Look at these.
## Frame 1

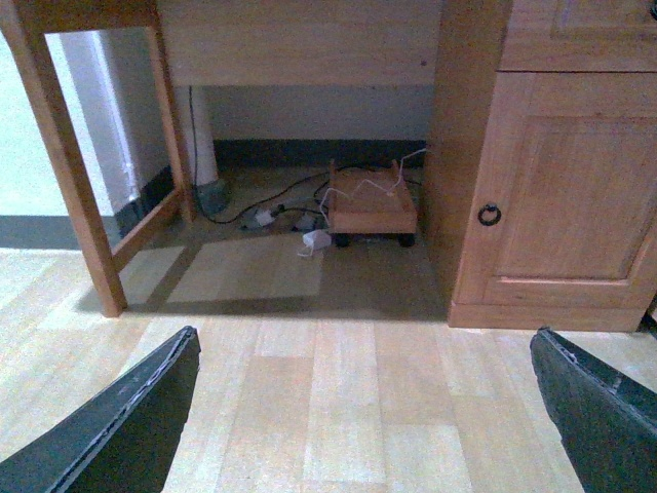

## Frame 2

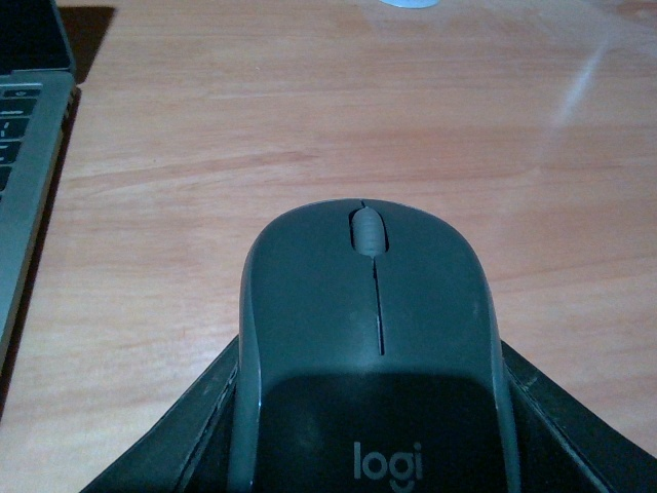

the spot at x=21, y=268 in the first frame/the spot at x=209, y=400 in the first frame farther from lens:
the spot at x=21, y=268 in the first frame
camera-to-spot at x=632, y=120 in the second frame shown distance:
0.280 metres
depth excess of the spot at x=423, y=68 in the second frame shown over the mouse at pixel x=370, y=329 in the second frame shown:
0.219 metres
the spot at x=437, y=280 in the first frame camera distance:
1.028 metres
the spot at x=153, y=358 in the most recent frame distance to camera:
0.148 metres
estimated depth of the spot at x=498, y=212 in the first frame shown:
0.776 metres
